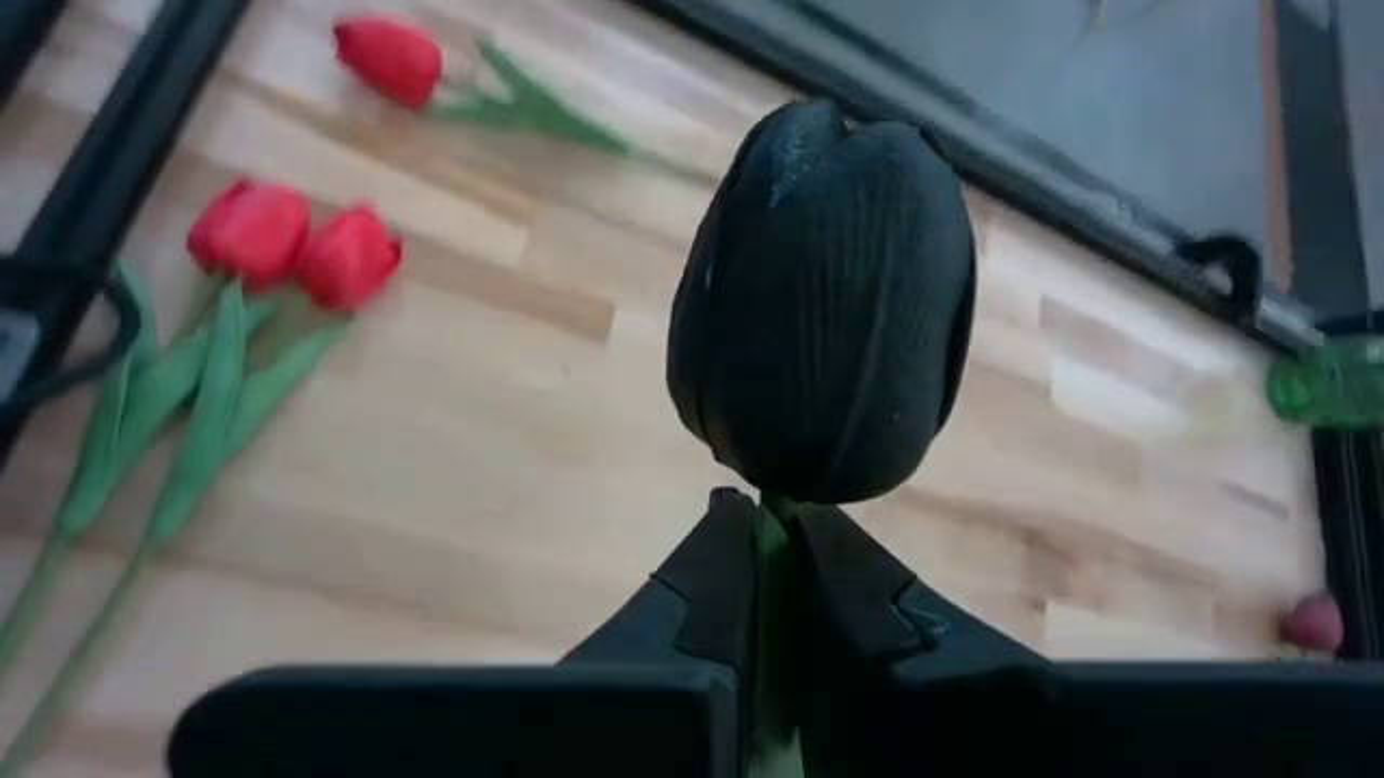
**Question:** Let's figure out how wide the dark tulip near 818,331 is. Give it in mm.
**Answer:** 36 mm.

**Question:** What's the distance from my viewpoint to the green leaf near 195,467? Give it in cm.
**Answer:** 27.1 cm.

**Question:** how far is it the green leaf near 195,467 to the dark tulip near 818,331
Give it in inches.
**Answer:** 11.3 in.

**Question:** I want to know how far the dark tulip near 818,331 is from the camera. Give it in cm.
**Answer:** 7.9 cm.

